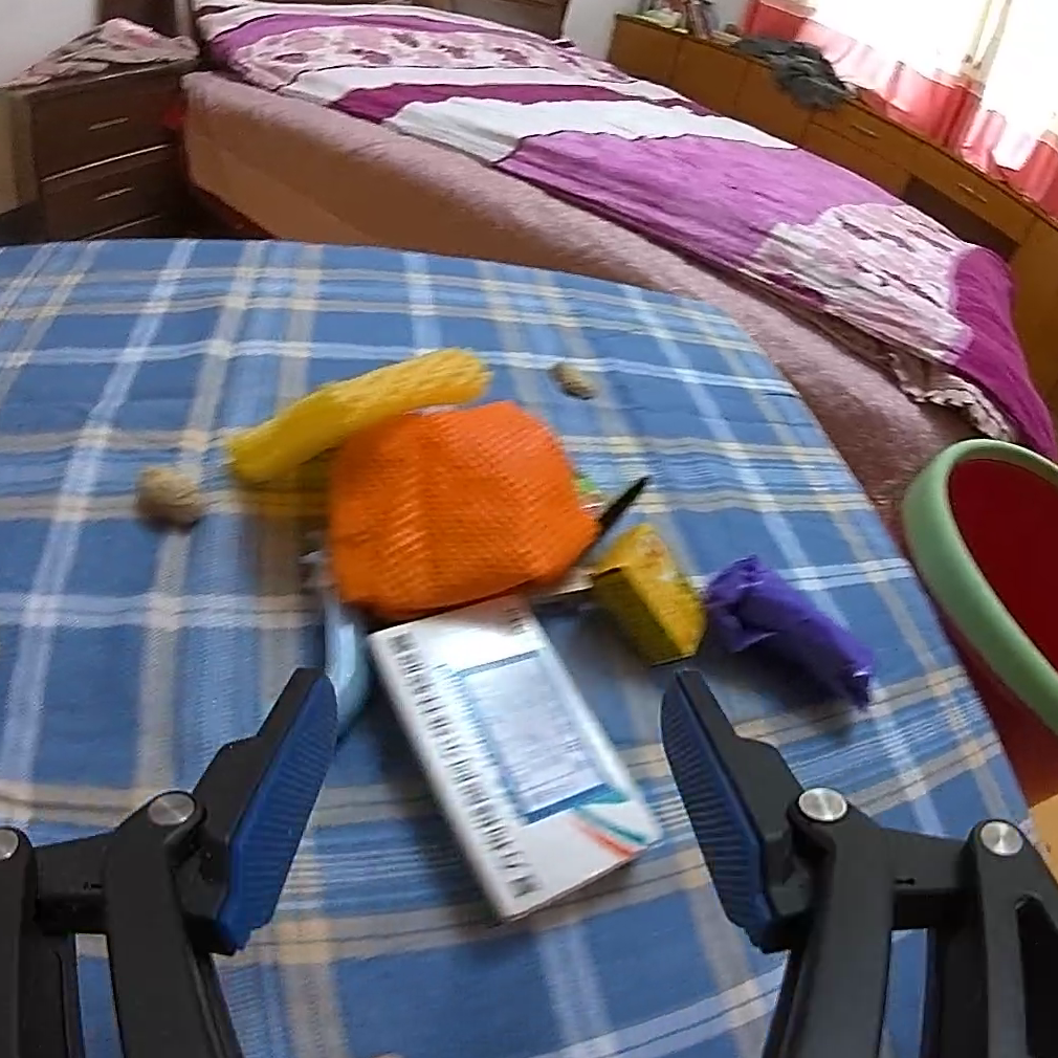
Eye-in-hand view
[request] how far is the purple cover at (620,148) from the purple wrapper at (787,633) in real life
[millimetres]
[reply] Close to 985 mm.
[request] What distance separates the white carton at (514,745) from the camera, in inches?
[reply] Close to 6.5 in.
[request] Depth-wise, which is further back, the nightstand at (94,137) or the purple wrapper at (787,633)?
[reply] The nightstand is further away.
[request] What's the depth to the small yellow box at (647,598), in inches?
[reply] The small yellow box at (647,598) sits about 7.9 in away.
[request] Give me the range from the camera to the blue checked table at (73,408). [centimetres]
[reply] That's 23.6 cm.
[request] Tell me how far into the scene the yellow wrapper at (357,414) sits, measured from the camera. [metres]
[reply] It's 0.185 m away.
